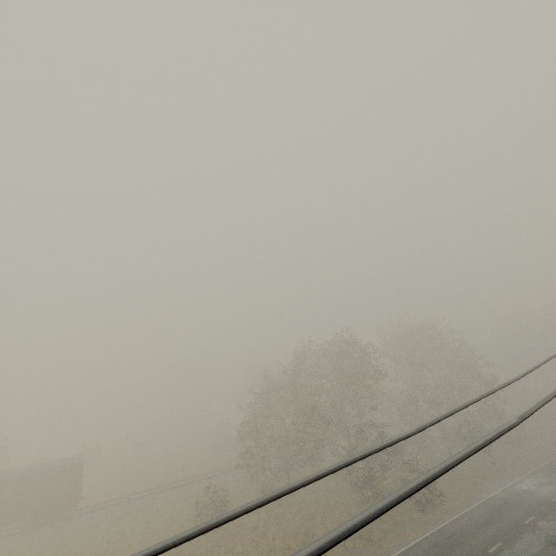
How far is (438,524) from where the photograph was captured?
21016mm

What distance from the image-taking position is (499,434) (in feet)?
9.18

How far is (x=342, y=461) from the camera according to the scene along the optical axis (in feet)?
10.9

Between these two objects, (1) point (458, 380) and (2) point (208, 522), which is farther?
(1) point (458, 380)

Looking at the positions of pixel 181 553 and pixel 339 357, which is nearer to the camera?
pixel 181 553

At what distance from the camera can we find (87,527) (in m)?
25.1

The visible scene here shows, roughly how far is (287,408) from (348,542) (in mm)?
11599

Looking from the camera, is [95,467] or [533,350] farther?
[533,350]

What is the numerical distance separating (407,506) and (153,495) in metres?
25.3

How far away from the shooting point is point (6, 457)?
33.1 m

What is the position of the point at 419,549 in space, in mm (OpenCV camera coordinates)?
(9252, 17792, 18219)

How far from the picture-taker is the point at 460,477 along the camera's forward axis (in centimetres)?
2844

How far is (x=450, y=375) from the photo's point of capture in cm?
3422

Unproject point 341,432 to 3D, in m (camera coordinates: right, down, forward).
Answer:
(6.24, 15.08, 27.19)

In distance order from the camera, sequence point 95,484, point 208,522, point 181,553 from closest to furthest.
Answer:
point 208,522 < point 181,553 < point 95,484

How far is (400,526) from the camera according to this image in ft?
69.5

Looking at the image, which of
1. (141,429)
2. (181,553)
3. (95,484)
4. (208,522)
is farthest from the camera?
(141,429)

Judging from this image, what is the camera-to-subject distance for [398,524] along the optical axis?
21.5m

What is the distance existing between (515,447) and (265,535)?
3293 cm
